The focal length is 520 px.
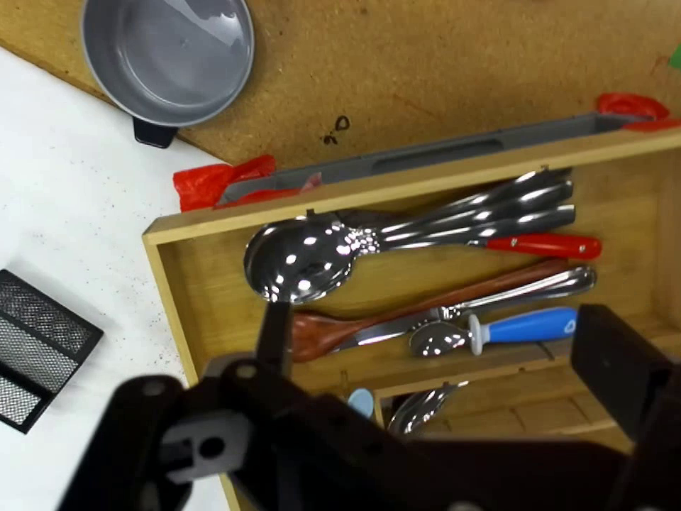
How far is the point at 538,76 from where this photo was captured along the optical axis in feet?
1.497

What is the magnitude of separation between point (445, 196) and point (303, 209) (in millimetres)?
99

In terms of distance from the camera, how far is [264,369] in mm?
116

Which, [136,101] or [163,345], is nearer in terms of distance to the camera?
[136,101]

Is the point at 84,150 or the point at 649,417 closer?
the point at 649,417

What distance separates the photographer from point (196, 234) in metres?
0.326

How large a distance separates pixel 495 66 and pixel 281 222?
0.254 m

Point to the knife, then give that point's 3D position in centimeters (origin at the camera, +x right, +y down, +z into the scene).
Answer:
(487, 302), at (10.8, 3.5, 38.3)

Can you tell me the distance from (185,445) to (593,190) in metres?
0.345

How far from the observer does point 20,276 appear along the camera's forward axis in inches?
19.13

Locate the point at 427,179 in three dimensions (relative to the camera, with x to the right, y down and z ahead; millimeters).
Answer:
(55, -48, 327)

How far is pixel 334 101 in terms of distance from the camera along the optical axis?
17.83 inches

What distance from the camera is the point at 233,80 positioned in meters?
0.436

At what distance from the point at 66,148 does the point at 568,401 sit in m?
0.469

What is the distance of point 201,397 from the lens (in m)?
0.114

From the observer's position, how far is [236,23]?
1.396ft

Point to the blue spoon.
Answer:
[499,331]

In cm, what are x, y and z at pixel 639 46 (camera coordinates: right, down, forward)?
(25.9, -18.1, 45.3)

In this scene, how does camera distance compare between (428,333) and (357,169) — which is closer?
(428,333)
